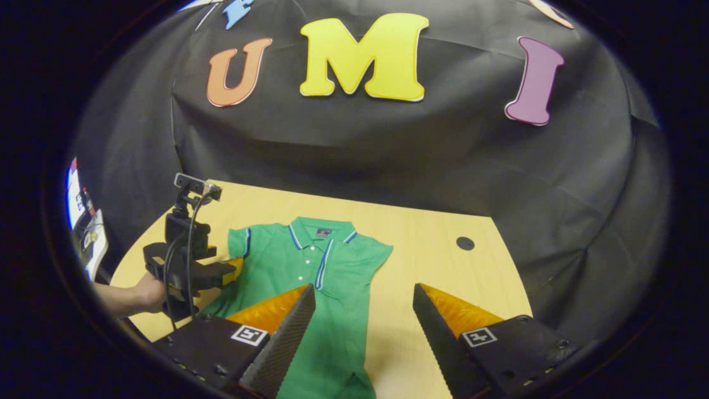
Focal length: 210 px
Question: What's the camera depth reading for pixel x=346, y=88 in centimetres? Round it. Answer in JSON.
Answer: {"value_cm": 45}

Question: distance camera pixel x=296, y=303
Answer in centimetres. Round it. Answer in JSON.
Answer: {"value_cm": 11}

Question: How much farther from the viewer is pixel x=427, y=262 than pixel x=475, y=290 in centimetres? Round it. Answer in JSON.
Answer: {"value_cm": 8}

